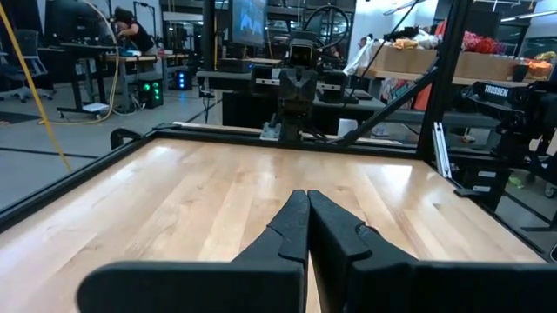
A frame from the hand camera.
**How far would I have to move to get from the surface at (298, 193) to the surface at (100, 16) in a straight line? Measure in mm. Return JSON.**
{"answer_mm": 4764}

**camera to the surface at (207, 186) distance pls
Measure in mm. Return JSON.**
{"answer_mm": 531}

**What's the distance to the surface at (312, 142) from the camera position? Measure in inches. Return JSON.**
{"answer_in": 31.0}

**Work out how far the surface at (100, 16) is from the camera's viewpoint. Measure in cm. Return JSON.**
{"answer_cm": 372.3}

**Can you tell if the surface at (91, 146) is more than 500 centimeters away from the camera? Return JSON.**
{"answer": false}

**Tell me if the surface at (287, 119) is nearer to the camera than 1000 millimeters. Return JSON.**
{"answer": true}

